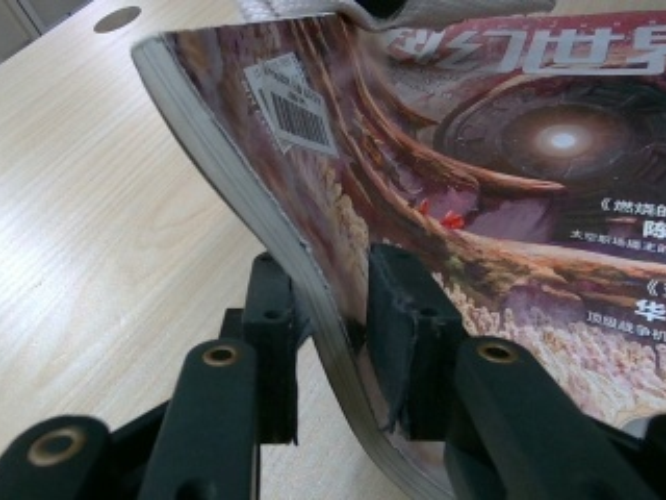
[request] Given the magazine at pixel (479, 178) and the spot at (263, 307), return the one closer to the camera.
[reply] the spot at (263, 307)
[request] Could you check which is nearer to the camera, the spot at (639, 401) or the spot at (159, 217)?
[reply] the spot at (639, 401)
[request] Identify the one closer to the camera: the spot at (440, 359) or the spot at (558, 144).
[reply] the spot at (440, 359)
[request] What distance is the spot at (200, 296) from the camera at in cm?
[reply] about 19.2cm
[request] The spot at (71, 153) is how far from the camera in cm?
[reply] about 28.6cm
